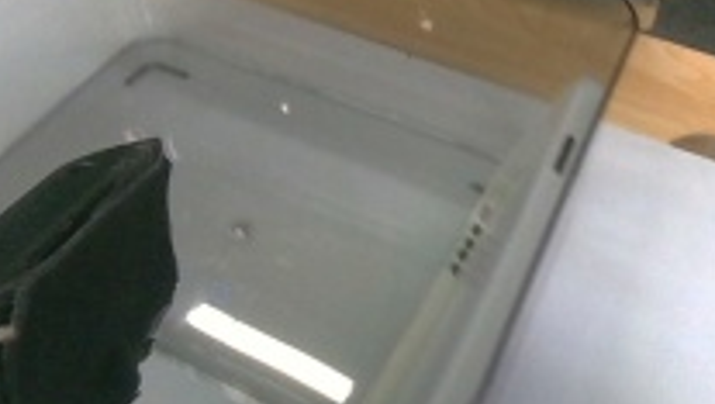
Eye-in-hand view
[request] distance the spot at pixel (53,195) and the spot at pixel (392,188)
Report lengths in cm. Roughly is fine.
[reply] Estimated: 23 cm.
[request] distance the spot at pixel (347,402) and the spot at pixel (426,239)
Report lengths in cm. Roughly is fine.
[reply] Estimated: 7 cm.
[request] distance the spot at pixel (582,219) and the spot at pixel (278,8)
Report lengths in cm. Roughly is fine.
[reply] Estimated: 16 cm.
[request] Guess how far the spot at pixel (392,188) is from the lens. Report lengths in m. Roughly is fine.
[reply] That's 0.31 m.
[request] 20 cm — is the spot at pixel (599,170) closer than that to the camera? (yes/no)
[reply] no
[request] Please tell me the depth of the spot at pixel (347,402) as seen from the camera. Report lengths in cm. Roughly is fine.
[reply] Depth: 26 cm.
